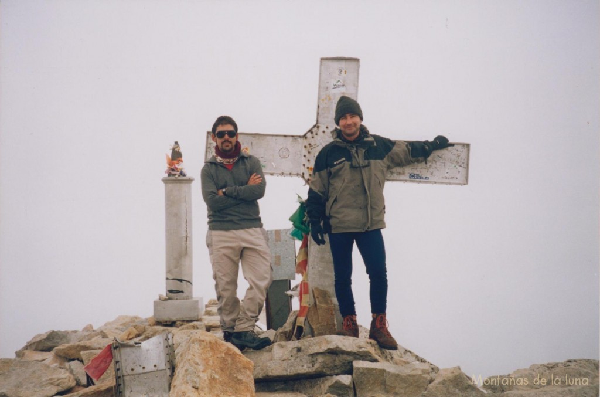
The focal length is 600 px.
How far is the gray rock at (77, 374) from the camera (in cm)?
645.7
